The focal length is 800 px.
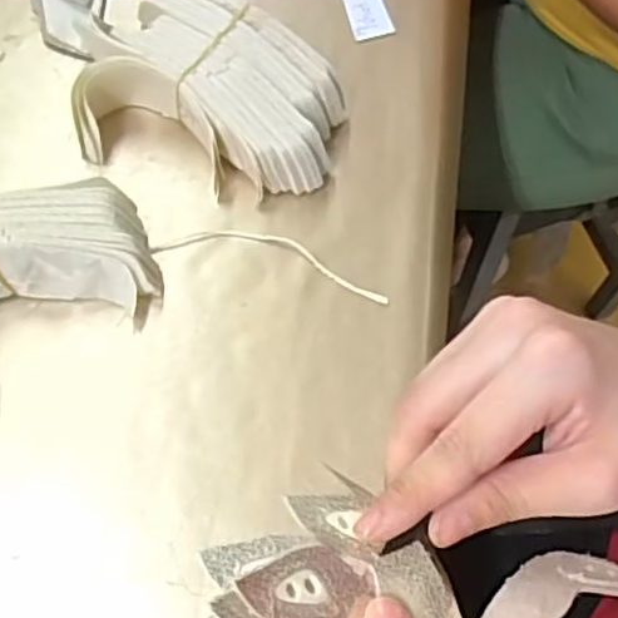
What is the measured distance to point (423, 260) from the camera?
0.49m

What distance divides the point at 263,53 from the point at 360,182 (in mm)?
101

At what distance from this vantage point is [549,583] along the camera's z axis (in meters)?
0.27

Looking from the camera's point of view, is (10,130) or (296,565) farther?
(10,130)

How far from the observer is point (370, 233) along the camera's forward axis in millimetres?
492

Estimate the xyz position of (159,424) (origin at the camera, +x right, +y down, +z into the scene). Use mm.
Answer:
(-83, 64, 441)

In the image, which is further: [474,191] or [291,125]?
[474,191]

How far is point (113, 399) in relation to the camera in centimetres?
44.6

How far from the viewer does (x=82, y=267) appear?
17.78 inches

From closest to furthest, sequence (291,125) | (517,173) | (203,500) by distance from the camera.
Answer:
(203,500) < (291,125) < (517,173)

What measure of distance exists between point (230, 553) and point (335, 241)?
0.27m

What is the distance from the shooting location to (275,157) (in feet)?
1.57

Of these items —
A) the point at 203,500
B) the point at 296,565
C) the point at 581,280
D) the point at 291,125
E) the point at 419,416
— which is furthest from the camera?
the point at 581,280

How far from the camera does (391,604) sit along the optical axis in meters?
0.25

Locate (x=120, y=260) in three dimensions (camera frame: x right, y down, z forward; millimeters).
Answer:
(-107, -28, 449)

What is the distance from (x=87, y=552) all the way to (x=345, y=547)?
211 millimetres

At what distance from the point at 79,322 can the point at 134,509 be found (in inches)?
4.49

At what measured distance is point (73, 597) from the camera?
41.1 cm

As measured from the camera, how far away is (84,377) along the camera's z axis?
1.480ft

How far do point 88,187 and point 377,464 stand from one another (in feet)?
0.75

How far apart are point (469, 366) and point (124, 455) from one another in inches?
9.20

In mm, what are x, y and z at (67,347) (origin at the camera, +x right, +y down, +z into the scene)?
(-140, 22, 458)

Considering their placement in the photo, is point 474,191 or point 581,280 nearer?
point 474,191
